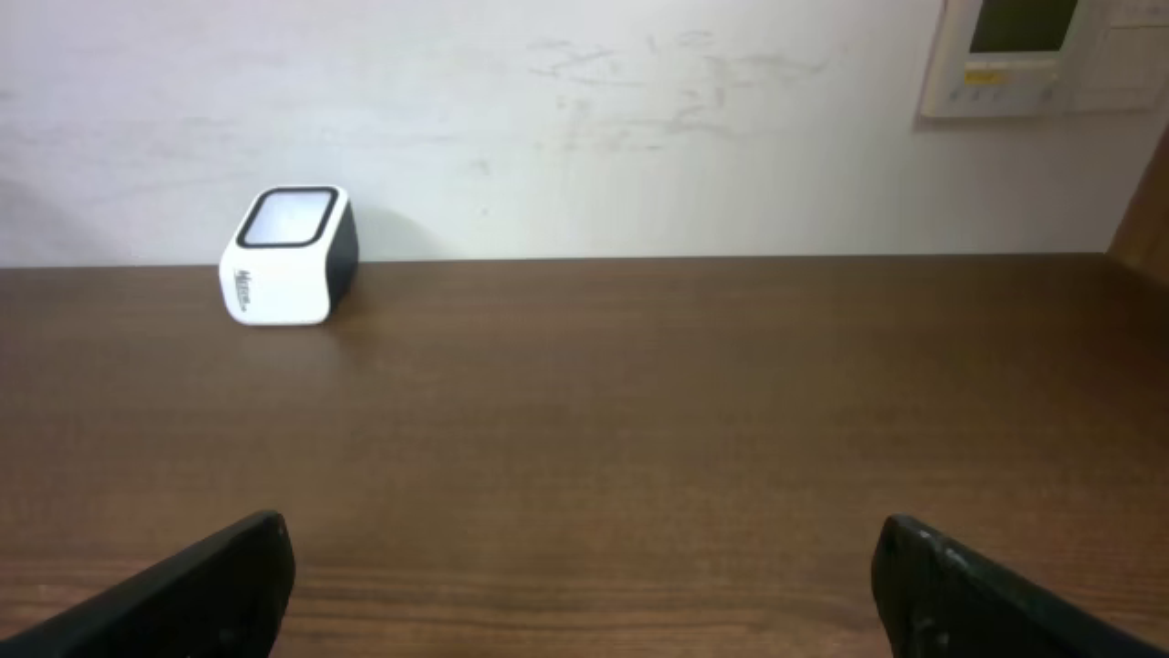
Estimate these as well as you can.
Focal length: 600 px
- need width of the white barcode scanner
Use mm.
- Approx. 115 millimetres.
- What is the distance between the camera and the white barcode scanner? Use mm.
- Approx. 491 millimetres.
